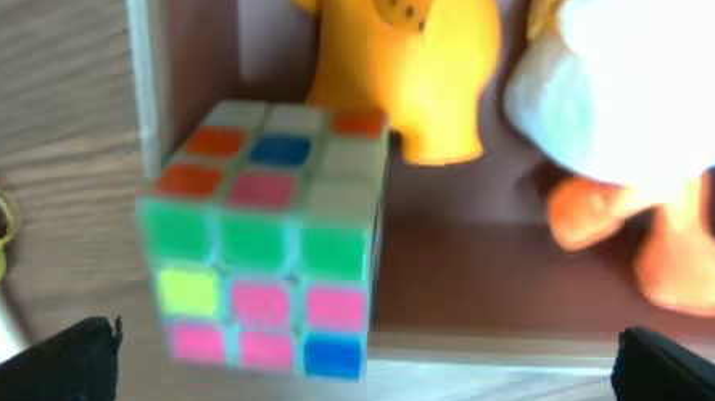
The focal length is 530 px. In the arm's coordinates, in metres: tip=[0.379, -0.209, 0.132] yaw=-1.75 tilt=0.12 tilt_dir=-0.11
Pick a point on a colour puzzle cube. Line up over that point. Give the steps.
Colour puzzle cube: pixel (258, 211)
Spot straight below the gripper: (366, 264)
Gap right in the picture ~ -0.025 m
Gap up in the picture ~ 0.012 m
Picture right, in the arm's axes = (cos(yaw), sin(yaw)) = (cos(-1.75), sin(-1.75)) = (-0.178, -0.984)
Picture up, in the arm's axes = (-sin(yaw), cos(yaw)) = (0.984, -0.178)
Move = gap right * picture right + gap up * picture up = -0.025 * (-0.178, -0.984) + 0.012 * (0.984, -0.178) = (0.016, 0.022) m
Target = tip + move = (0.379, -0.209) + (0.016, 0.022) = (0.395, -0.187) m
Length of the move = sqrt(0.016**2 + 0.022**2) = 0.027 m
Already lined up (within 0.02 m)? 0.027 >= 0.02, so no
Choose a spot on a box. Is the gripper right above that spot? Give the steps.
Box: pixel (490, 301)
Spot straight below the gripper: (366, 264)
Gap right in the picture ~ 0.044 m
Gap up in the picture ~ -0.047 m
Picture right, in the arm's axes = (cos(yaw), sin(yaw)) = (cos(-1.75), sin(-1.75)) = (-0.178, -0.984)
Picture up, in the arm's axes = (-sin(yaw), cos(yaw)) = (0.984, -0.178)
Move = gap right * picture right + gap up * picture up = 0.044 * (-0.178, -0.984) + (-0.047) * (0.984, -0.178) = (-0.054, -0.035) m
Target = tip + move = (0.379, -0.209) + (-0.054, -0.035) = (0.325, -0.244) m
Length of the move = sqrt((-0.054)**2 + (-0.035)**2) = 0.064 m
Lined up (within 0.02 m)? 0.064 >= 0.02, so no
